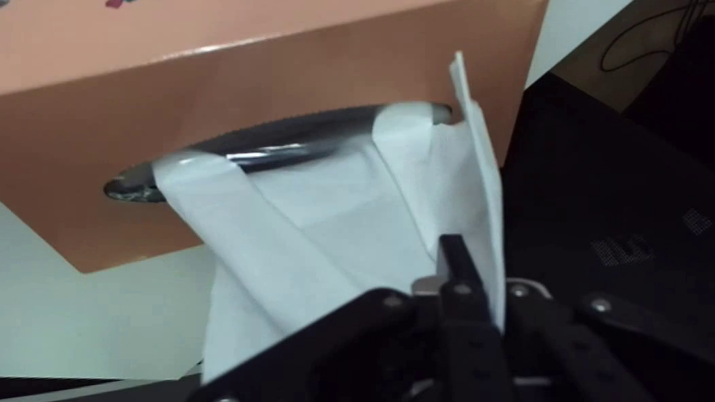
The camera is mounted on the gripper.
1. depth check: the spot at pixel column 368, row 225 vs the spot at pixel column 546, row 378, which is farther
The spot at pixel column 368, row 225.
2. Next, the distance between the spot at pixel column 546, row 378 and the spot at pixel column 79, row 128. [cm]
About 18.1 centimetres.
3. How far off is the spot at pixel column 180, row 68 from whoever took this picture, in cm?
About 18.3 centimetres.
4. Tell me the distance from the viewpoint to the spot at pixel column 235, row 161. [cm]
About 21.6 centimetres.
